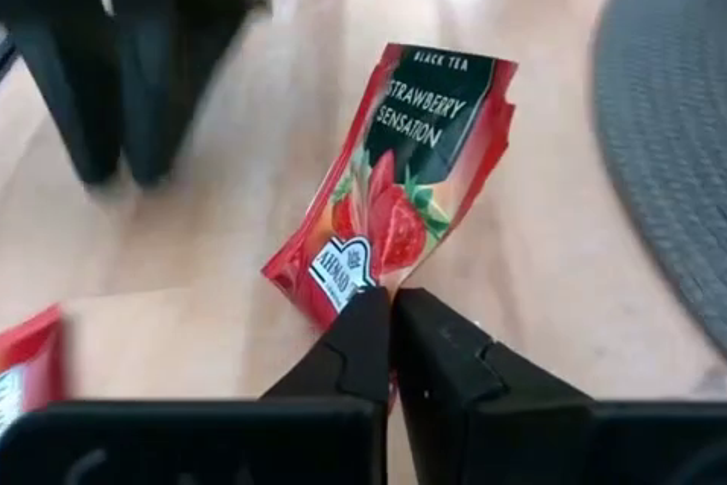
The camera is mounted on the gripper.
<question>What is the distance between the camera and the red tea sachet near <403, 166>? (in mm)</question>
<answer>117 mm</answer>
